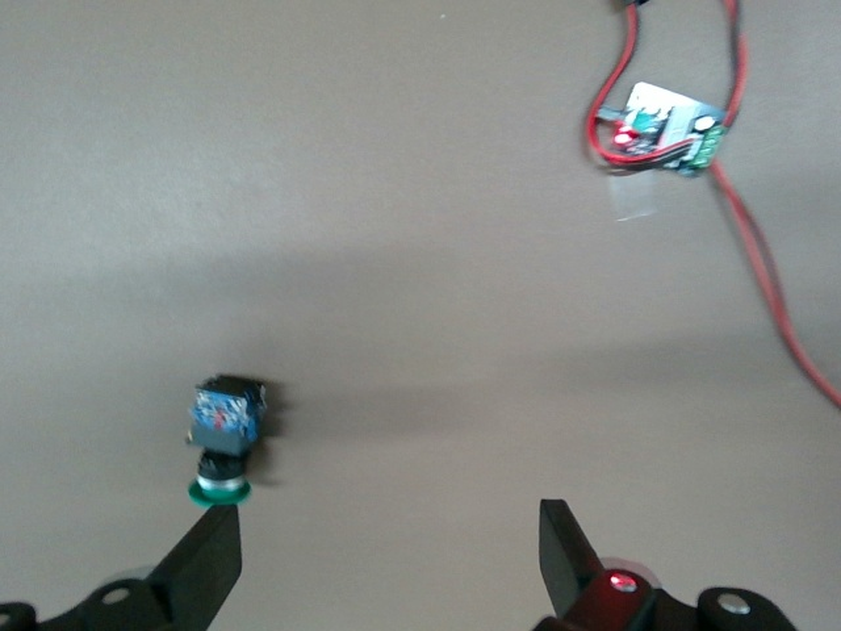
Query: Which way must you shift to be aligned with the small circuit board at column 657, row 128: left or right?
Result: Right
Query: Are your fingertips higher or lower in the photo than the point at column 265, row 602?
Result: Higher
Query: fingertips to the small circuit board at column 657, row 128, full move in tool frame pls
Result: 13.2 cm to the right / 15.4 cm up / 11.3 cm forward
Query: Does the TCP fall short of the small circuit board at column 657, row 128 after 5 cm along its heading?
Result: Yep
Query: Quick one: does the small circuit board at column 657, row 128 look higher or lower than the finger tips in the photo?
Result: Higher
